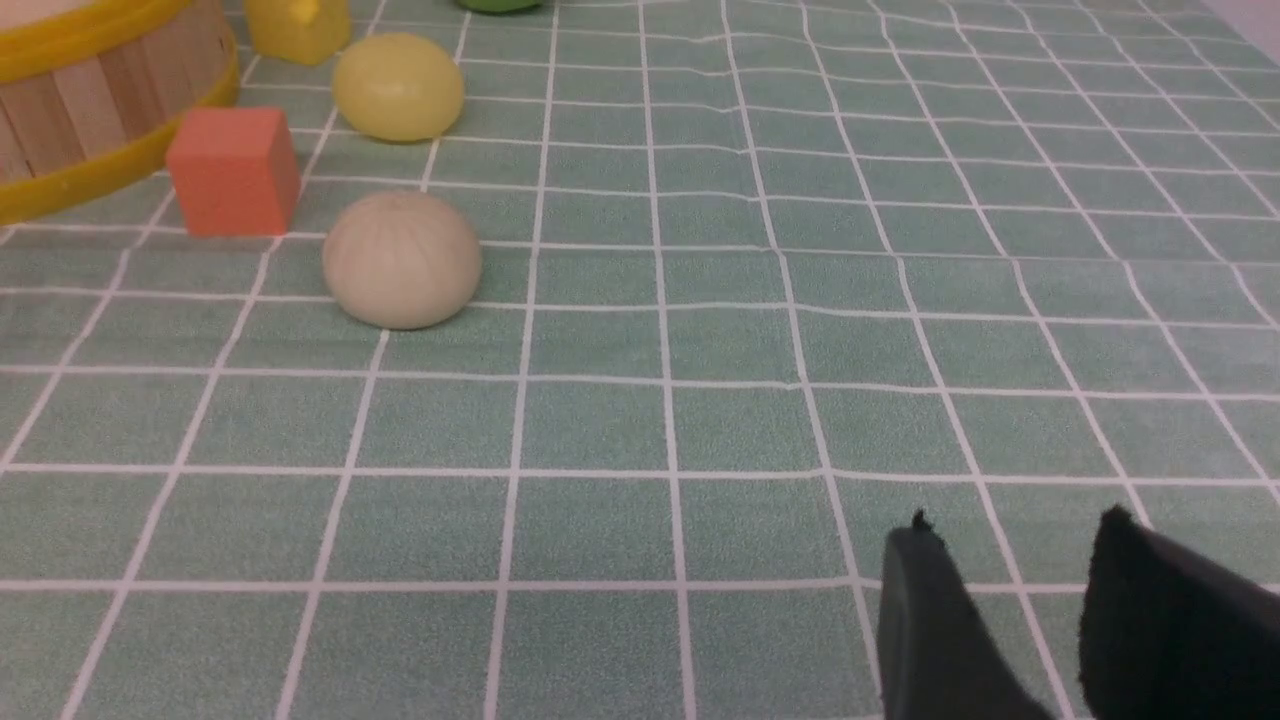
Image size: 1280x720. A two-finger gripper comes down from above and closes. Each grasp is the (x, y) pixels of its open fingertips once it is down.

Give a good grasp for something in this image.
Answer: [[169, 196], [321, 194]]

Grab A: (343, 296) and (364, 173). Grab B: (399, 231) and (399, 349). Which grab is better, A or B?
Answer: B

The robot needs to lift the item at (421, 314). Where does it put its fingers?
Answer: [[289, 290], [518, 285]]

